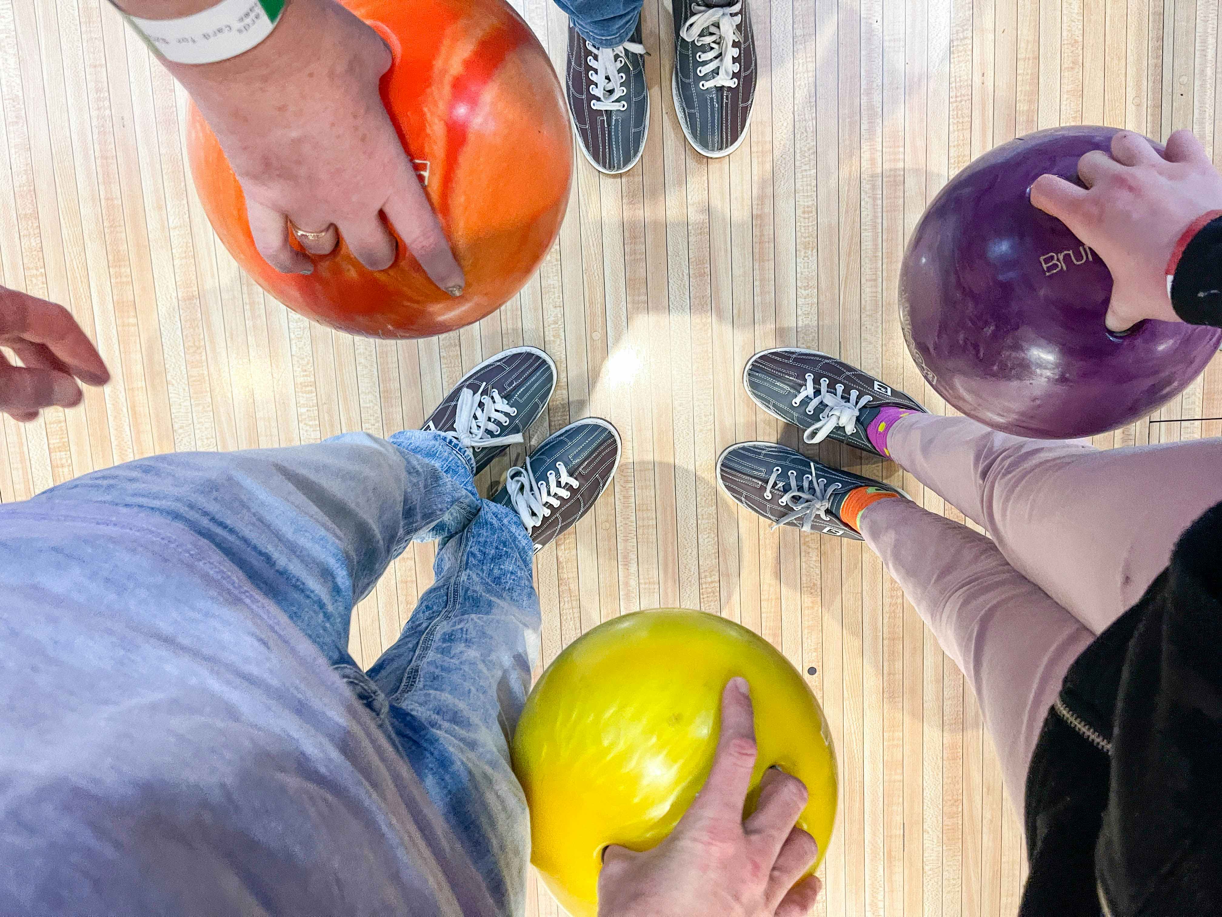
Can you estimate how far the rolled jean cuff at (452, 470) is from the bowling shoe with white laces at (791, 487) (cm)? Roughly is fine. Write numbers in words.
forty-five centimetres

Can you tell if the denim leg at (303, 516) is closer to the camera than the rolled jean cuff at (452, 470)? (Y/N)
Y

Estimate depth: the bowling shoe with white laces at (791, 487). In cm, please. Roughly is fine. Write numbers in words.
one hundred twenty centimetres

